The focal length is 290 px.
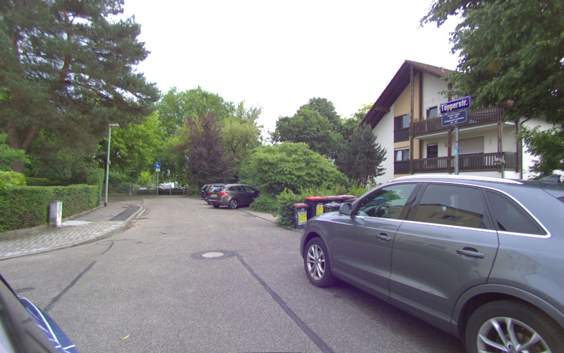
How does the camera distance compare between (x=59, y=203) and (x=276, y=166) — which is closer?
(x=59, y=203)

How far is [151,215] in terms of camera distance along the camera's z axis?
14.5 meters

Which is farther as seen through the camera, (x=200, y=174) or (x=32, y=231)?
(x=200, y=174)

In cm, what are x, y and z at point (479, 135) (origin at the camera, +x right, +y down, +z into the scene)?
(1338, -258, 1946)

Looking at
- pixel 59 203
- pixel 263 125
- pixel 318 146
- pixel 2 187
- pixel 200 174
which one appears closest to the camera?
pixel 2 187

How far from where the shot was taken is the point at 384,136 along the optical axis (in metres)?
27.3

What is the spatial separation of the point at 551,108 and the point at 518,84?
10.6 ft

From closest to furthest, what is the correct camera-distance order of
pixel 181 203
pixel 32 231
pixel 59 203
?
pixel 32 231, pixel 59 203, pixel 181 203

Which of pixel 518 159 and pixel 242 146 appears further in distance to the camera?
pixel 242 146

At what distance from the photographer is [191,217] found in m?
13.3

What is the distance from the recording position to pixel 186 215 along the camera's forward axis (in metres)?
14.6

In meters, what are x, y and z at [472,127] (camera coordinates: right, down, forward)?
(12.37, -2.93, 18.61)

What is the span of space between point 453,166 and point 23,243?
926 inches

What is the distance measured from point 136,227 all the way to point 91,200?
512 cm

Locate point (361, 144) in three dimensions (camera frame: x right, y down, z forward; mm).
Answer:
(5795, -2103, 20344)

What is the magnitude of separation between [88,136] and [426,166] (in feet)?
76.0

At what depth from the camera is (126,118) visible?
18.4 m

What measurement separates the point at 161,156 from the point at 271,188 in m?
32.1

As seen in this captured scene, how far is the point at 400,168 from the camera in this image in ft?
83.5

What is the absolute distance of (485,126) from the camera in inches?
708

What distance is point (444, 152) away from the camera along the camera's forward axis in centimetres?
2179

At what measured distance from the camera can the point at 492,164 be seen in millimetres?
18736

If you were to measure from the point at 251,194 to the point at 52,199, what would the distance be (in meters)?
11.3
